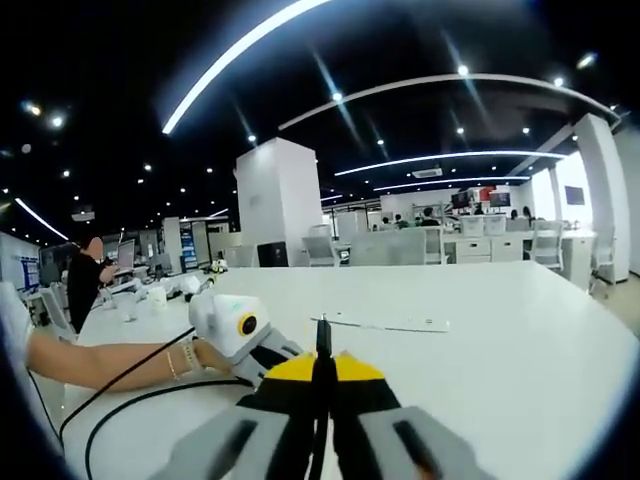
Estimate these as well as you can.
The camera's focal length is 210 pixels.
the depth at point (x=305, y=264)? (in feet) Approximately 10.6ft.
the depth at point (x=321, y=102)? (in feet) Approximately 8.4ft.
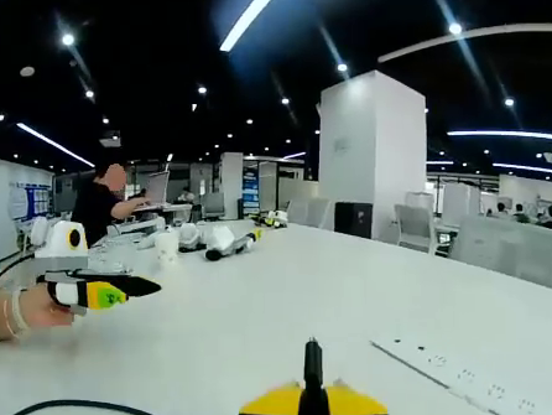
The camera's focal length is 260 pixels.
the depth at point (x=186, y=254)? (in feet) Approximately 2.6ft.
the depth at point (x=103, y=347)? (in feet) Approximately 0.8ft.
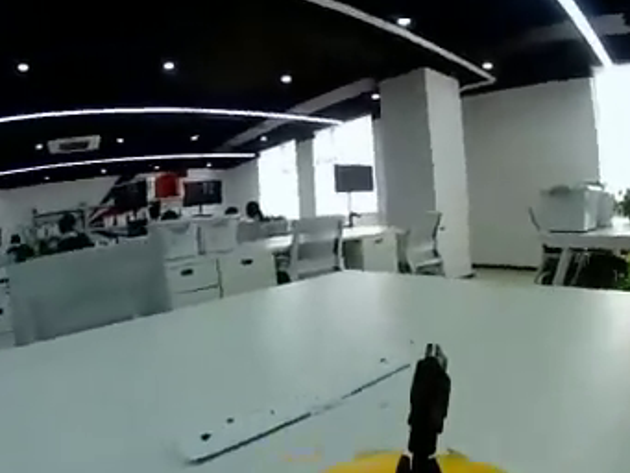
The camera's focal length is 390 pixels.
the depth at point (x=98, y=189)? (in feet) Approximately 20.5ft.
the depth at point (x=459, y=145)? (in feet) Approximately 14.3ft.
